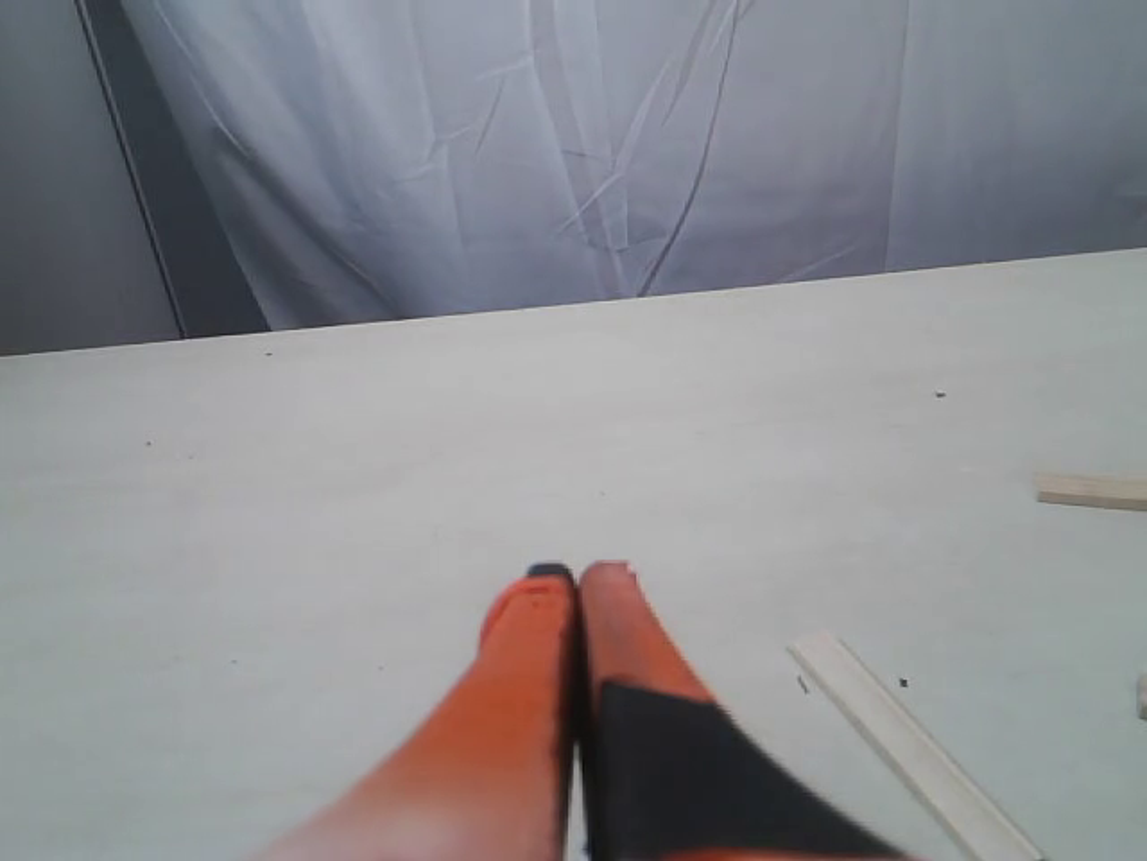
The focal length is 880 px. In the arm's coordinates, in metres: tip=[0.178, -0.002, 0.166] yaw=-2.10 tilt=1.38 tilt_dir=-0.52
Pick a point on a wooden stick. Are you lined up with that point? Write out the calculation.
Wooden stick: pixel (914, 754)
Where the gripper would land if lowered vertically: below the image
Offset right in the image ≈ 0.115 m
Offset up in the image ≈ 0.123 m
Image right, in the arm's axes = (cos(yaw), sin(yaw)) = (cos(-2.10), sin(-2.10)) = (-0.505, -0.863)
Image up, in the arm's axes = (-sin(yaw), cos(yaw)) = (0.863, -0.505)
Move = offset right * image right + offset up * image up = 0.115 * (-0.505, -0.863) + 0.123 * (0.863, -0.505) = (0.048, -0.161) m
New position = tip + move = (0.178, -0.002) + (0.048, -0.161) = (0.226, -0.163) m
Distance to move = sqrt(0.048^2 + (-0.161)^2) = 0.168 m
Lined up (within 0.02 m)? 0.168 >= 0.02, so no
